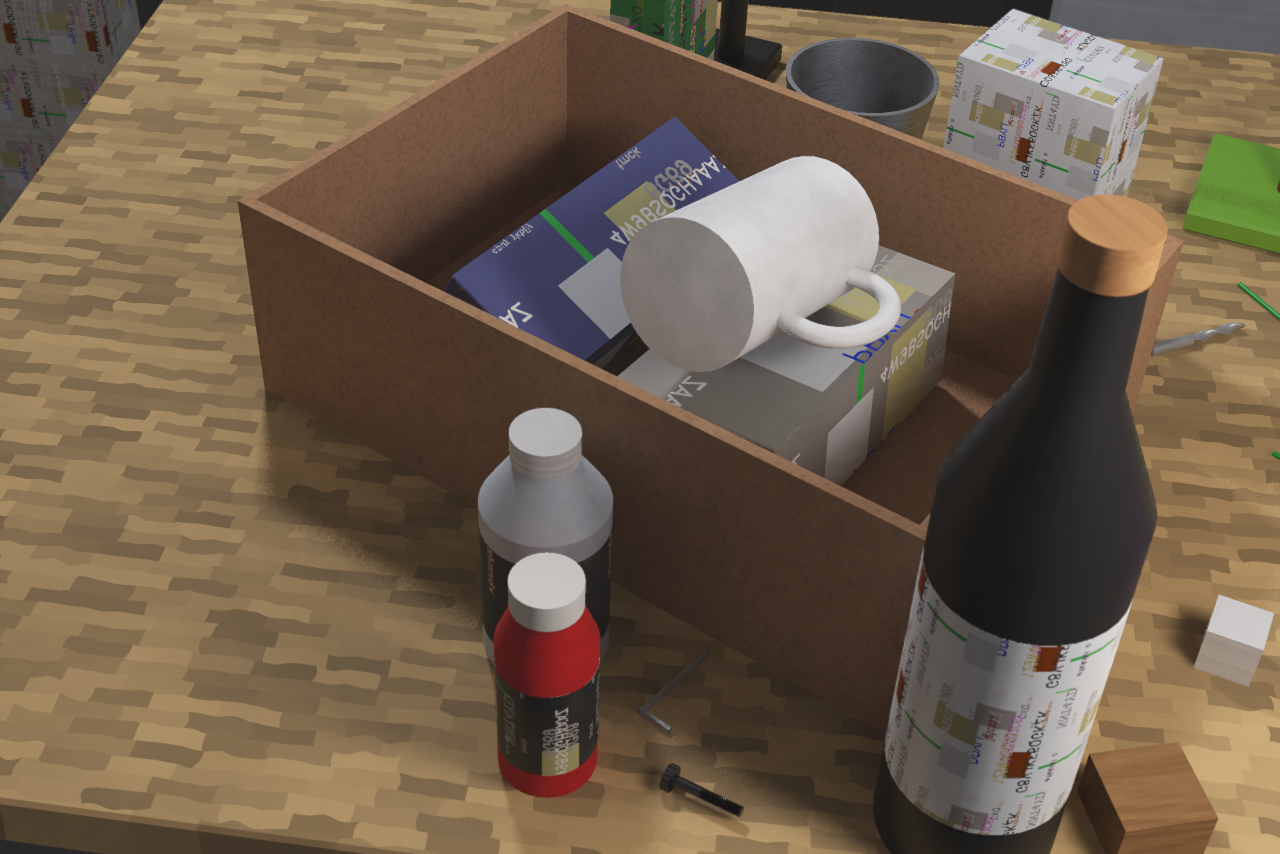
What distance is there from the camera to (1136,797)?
2.303 feet

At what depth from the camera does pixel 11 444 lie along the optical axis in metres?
0.877

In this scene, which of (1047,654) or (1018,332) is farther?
(1018,332)

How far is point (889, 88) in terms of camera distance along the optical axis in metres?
1.045

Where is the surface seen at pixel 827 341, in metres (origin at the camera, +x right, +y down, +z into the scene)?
(0.084, -0.038, 0.768)

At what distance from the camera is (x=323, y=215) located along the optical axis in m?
0.886

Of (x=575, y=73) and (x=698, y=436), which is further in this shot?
(x=575, y=73)

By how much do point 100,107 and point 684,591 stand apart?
0.575 m

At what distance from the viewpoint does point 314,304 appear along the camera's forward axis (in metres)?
0.844

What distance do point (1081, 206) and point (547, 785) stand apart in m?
0.336

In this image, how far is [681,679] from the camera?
0.772 meters

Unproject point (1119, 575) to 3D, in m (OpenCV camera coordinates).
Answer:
(0.162, 0.050, 0.582)

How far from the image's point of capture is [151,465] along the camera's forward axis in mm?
869

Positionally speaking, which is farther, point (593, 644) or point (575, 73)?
point (575, 73)

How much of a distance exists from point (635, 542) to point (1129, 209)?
32.5 centimetres

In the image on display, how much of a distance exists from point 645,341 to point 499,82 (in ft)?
0.803

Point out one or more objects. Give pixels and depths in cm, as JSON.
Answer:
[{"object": "mug", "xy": [756, 267], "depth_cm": 75.2}]

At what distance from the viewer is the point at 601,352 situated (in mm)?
876
